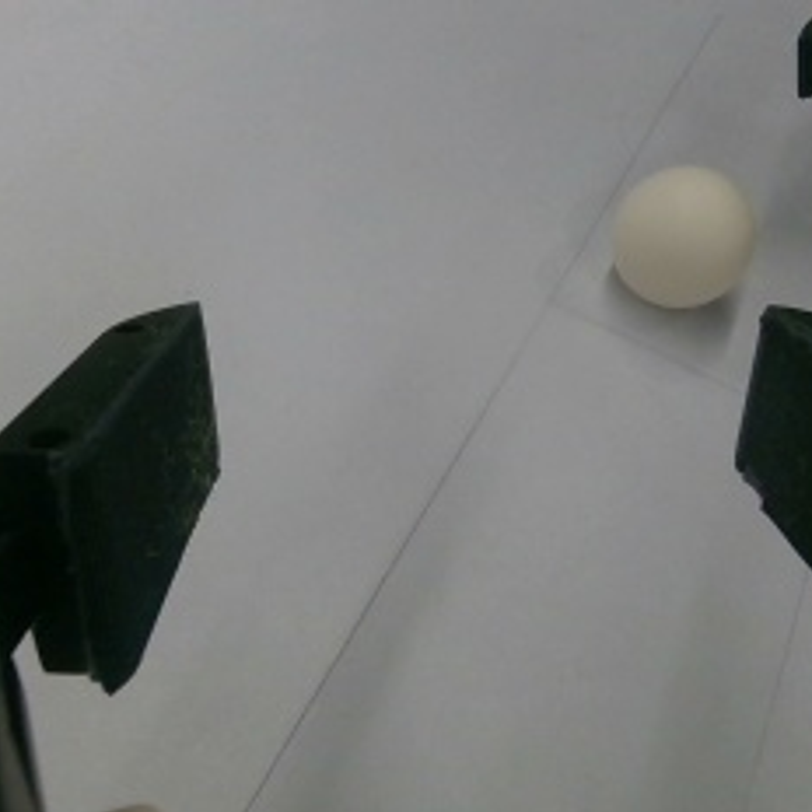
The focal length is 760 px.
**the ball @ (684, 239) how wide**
3.9 cm.

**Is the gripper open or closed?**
The gripper is open.

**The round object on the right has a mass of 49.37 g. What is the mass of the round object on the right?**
Its mass is 49.37 g.

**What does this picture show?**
A smooth cream-colored ball sits on a pale grey surface with thin lines, with dark gripper fingers at the left and right edges.

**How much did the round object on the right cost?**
Can't tell from the photo.

